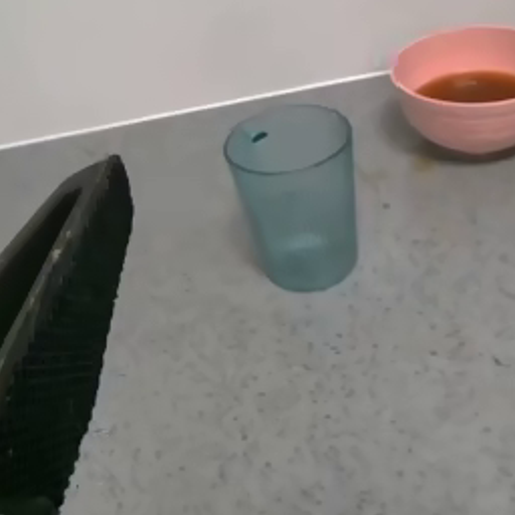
approx. length of the cup at (286,149) = 0.129 metres
the cup at (286,149)_width = 0.071 metres
the cup at (286,149) depth (from camera) = 0.470 metres
more remote of the pale pink round bowl and the liquid = The liquid
